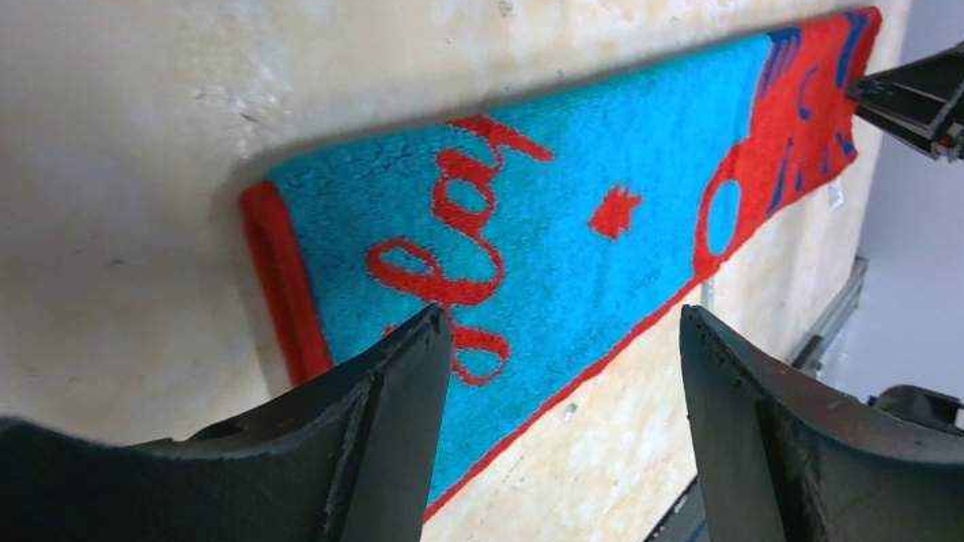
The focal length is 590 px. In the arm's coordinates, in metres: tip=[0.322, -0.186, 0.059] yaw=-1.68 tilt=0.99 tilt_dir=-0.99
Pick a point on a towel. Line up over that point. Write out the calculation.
Towel: at (544, 213)
Going straight down, the gripper lands at: (455, 280)
Offset right in the image ≈ 0.041 m
Offset up in the image ≈ 0.012 m
Image right, in the arm's axes = (cos(yaw), sin(yaw)) = (cos(-1.68), sin(-1.68)) = (-0.109, -0.994)
Image up, in the arm's axes = (-sin(yaw), cos(yaw)) = (0.994, -0.109)
Move = offset right × image right + offset up × image up = 0.041 × (-0.109, -0.994) + 0.012 × (0.994, -0.109) = (0.007, -0.042) m
Target = tip + move = (0.322, -0.186) + (0.007, -0.042) = (0.329, -0.228) m
Length of the move = √(0.007² + (-0.042)²) = 0.043 m
Lined up to begin with (within 0.02 m)? 0.043 ≥ 0.02, so no
